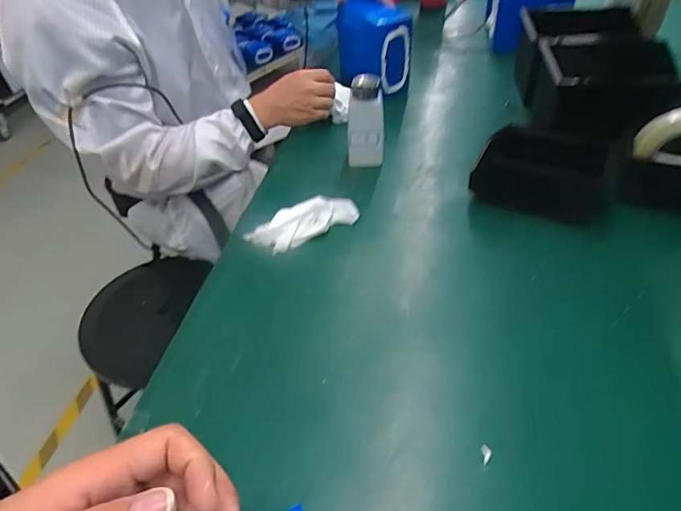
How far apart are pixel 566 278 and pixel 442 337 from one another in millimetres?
170

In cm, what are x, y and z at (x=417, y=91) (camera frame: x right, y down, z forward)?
(15.1, -32.4, 94.1)

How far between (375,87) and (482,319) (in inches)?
14.27

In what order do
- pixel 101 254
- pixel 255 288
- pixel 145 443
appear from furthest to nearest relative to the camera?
1. pixel 101 254
2. pixel 255 288
3. pixel 145 443

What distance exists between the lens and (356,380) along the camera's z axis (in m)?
0.49

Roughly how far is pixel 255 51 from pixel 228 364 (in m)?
2.36

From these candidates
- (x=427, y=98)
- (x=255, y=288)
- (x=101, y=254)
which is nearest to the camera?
(x=255, y=288)

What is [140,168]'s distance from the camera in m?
0.76

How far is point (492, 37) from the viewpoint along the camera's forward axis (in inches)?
40.01

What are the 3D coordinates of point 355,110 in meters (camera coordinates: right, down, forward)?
(0.021, -0.214, 0.705)

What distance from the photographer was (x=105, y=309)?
3.150 ft

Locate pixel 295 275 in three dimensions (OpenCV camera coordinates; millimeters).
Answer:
(-57, 25, 603)

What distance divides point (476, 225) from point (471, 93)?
15.46 inches

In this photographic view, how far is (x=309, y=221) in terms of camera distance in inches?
25.34

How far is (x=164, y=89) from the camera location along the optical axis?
0.77 m

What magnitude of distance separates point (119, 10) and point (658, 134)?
2.407 ft

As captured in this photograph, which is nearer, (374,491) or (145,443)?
(145,443)

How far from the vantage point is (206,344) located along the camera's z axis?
52.8 cm

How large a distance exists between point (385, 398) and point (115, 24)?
2.036 ft

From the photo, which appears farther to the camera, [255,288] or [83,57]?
[83,57]

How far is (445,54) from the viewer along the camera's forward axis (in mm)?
1027

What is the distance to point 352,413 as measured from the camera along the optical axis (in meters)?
0.46
